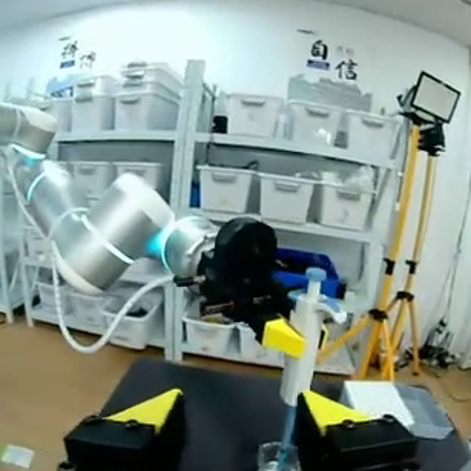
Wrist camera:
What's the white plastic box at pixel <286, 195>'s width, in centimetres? 24.7 cm
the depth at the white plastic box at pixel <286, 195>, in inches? 61.9 in
